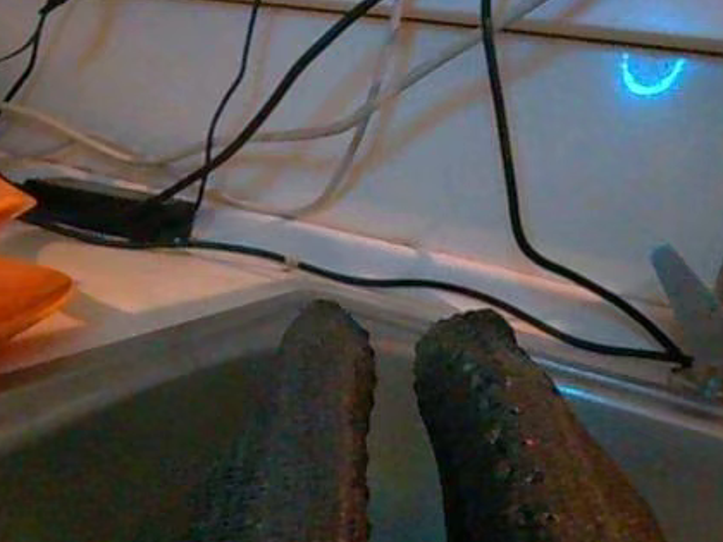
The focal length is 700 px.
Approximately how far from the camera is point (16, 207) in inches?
10.88

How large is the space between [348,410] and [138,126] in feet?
1.900

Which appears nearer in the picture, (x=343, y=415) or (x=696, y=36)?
(x=343, y=415)

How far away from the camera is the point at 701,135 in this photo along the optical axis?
0.436 metres

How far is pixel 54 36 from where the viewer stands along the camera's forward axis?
634 mm

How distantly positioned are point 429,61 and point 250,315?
199 millimetres

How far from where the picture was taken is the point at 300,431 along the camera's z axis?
70 mm

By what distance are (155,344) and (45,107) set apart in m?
0.397

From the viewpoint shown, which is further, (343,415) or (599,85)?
(599,85)

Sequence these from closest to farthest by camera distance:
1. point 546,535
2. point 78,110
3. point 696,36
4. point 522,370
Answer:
point 546,535, point 522,370, point 696,36, point 78,110

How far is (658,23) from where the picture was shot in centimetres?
43.1

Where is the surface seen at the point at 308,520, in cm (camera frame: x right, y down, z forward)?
(-0.5, 2.2, 6.1)

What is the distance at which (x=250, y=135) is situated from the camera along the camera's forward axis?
494mm

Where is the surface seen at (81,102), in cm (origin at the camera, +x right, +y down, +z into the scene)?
(-25.4, -15.3, 62.9)

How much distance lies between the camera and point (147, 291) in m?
0.445

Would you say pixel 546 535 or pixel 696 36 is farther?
pixel 696 36

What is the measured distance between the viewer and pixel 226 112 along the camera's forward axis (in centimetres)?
55.9

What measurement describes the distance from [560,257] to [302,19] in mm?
257

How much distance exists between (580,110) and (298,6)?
0.731 feet

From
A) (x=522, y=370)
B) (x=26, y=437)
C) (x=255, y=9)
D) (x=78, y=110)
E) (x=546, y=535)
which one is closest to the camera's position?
(x=546, y=535)

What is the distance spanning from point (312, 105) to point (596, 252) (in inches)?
9.17

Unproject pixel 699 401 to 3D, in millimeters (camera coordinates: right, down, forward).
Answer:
(191, 74, 394)

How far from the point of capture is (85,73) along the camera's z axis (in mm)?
623
